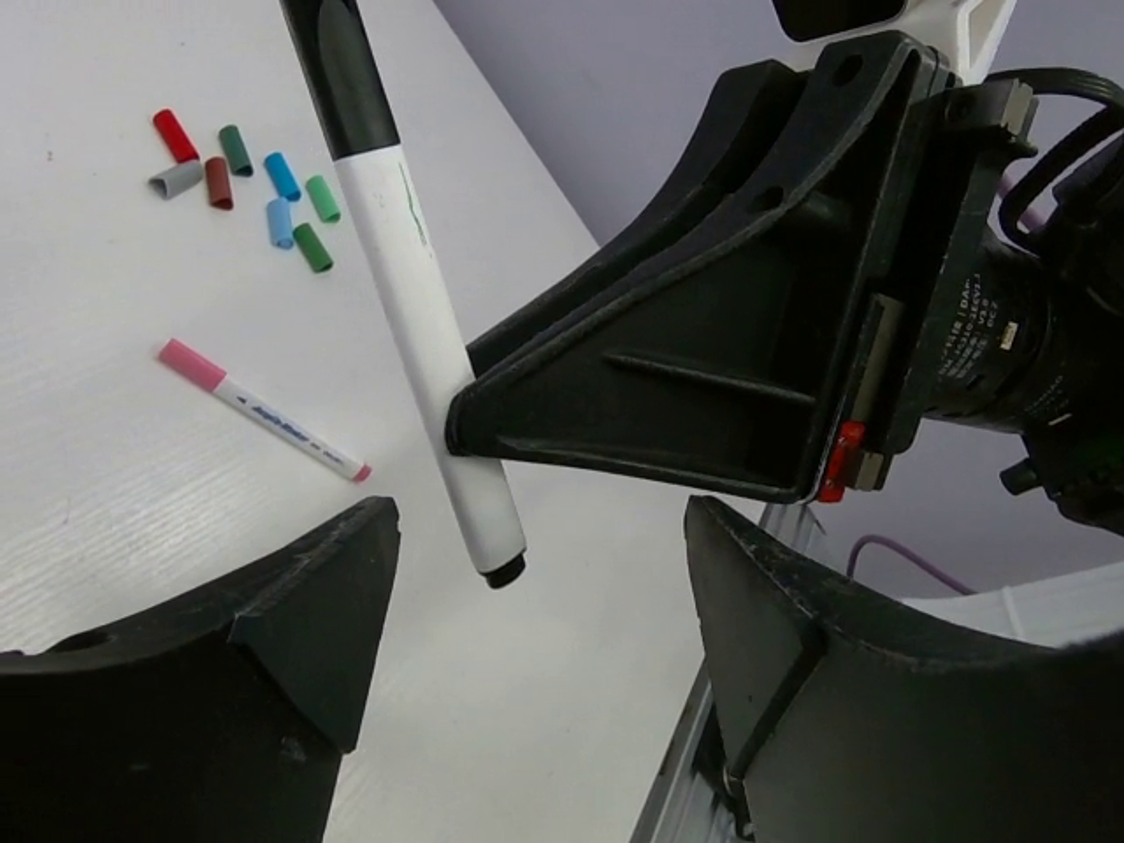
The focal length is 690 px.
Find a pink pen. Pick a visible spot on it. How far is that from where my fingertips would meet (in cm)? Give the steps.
Where the fingertips would meet: at (540, 506), depth ≈ 14.9 cm
Pink pen: at (181, 359), depth ≈ 34.1 cm
Forward = object depth - fingertip depth = 34.1 - 14.9 = 19.2 cm
Right of the fingertips ≈ -18.7 cm
Down from the fingertips ≈ -5.2 cm
Distance = √(forward² + right² + down²) = √(19.2² + (-18.7)² + (-5.2)²) = 27.3 cm
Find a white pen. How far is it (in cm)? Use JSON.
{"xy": [341, 74], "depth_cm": 11.6}
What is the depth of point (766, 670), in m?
0.090
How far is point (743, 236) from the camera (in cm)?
14.5
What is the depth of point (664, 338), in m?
0.151
